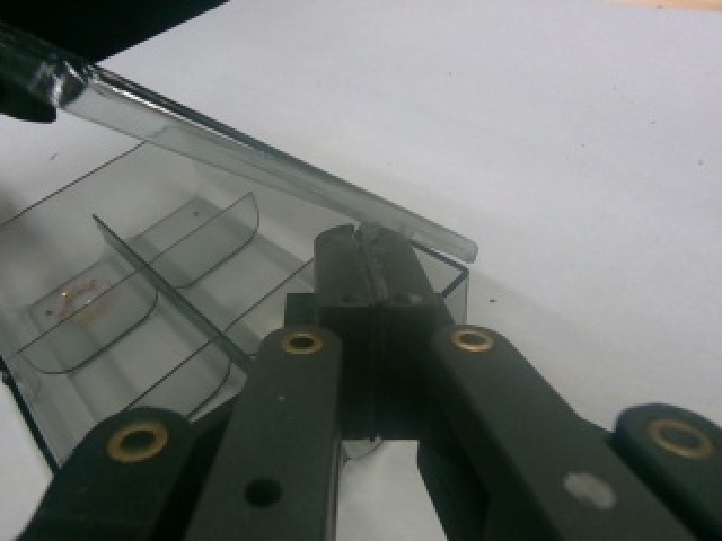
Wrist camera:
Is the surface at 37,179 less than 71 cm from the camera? Yes
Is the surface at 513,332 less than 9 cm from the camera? No
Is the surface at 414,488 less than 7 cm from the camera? No
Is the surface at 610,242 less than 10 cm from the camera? No
